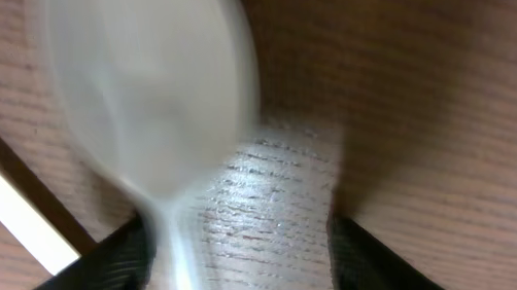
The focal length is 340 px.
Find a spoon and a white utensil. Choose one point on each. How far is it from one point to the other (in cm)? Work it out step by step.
Spoon: at (139, 32), depth ≈ 6.9 cm
White utensil: at (19, 215), depth ≈ 8.9 cm
Difference across the image ≈ 5.9 cm
Depth difference = 8.9 − 6.9 = 2.0 cm
Total distance = √(difference across the image² + depth difference²) = √(5.9² + 2.0²) = 6.2 cm
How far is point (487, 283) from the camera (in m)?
0.11
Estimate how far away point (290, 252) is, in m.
0.10
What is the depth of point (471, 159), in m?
0.09
